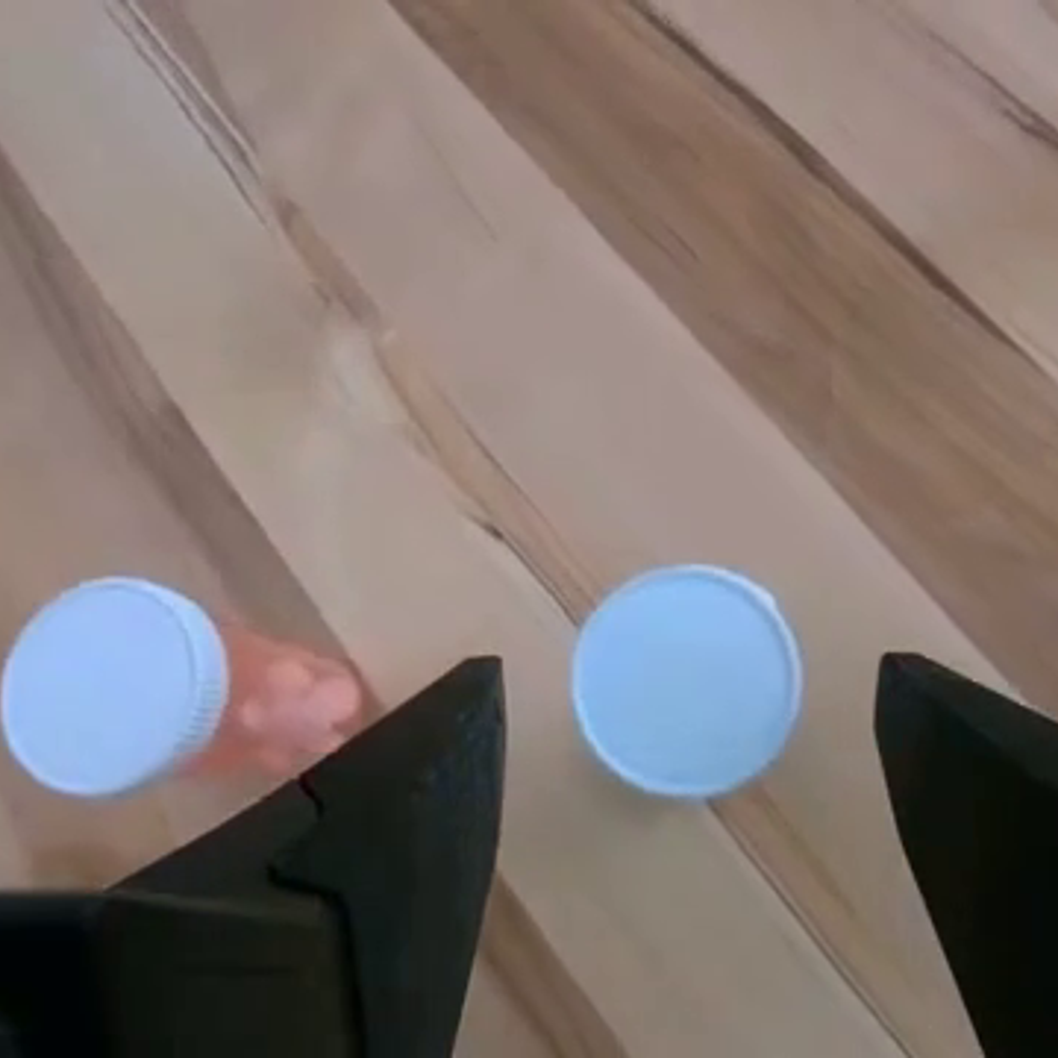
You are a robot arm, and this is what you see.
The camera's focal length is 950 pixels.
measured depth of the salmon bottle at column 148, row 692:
11.2 cm
